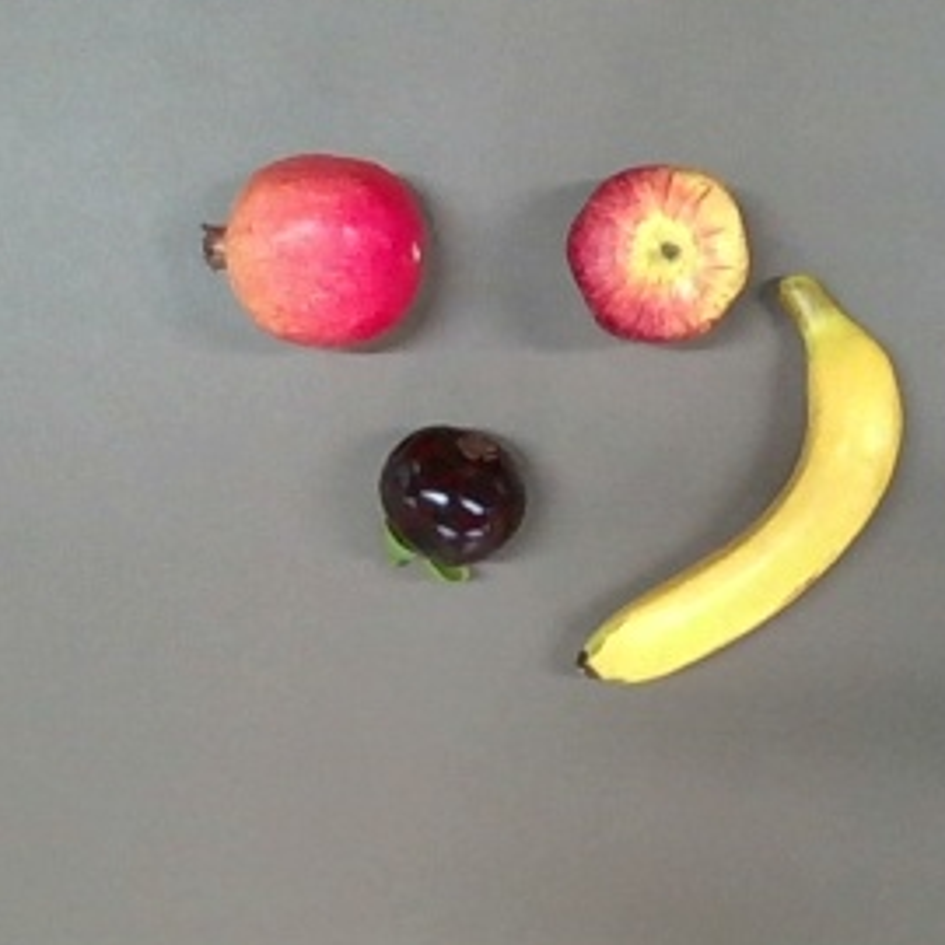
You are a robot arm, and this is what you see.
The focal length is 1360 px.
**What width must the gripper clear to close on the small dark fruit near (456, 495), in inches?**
2.4 inches

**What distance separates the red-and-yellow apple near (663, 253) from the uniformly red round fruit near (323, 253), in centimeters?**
13.0 centimeters

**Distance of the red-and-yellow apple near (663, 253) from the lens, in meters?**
0.518 meters

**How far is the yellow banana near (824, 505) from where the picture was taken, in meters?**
0.565 meters

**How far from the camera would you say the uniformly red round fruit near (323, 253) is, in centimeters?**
51.8 centimeters

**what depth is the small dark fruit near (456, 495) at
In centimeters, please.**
55.2 centimeters

